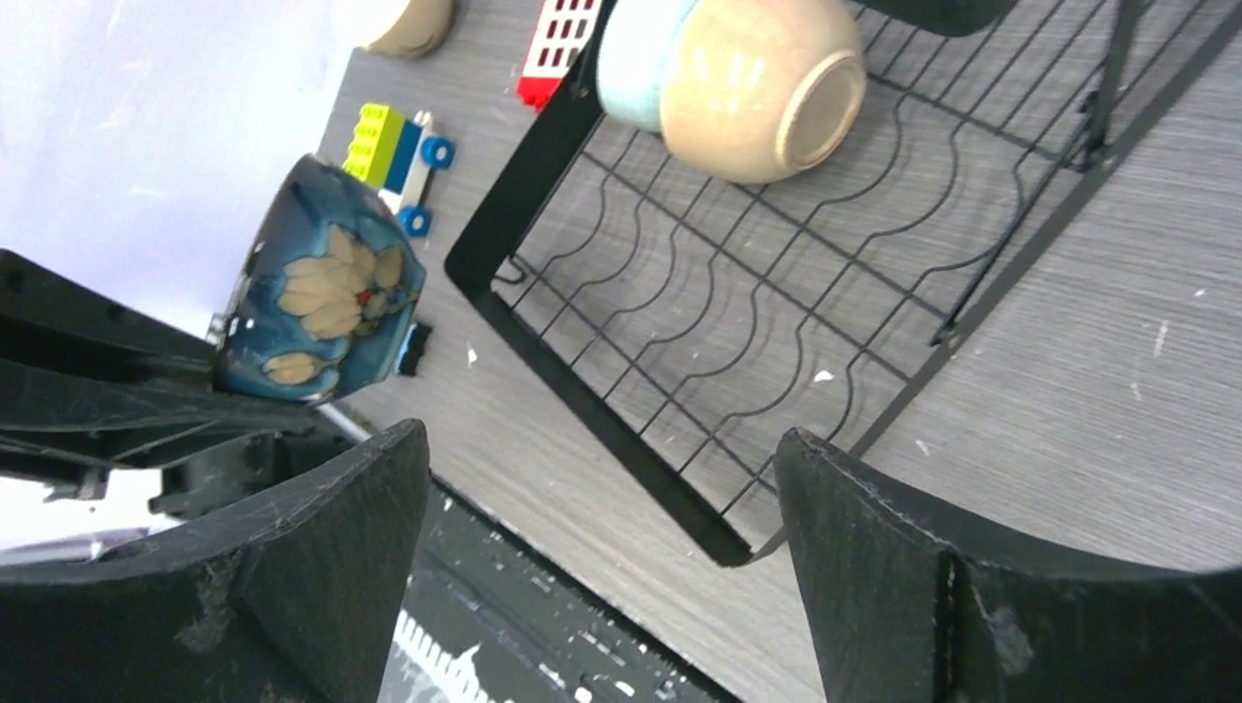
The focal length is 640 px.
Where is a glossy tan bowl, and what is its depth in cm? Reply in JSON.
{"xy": [765, 81], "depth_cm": 29.5}
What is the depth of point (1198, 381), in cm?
27.9
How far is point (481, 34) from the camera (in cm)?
56.1
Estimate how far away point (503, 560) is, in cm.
46.8
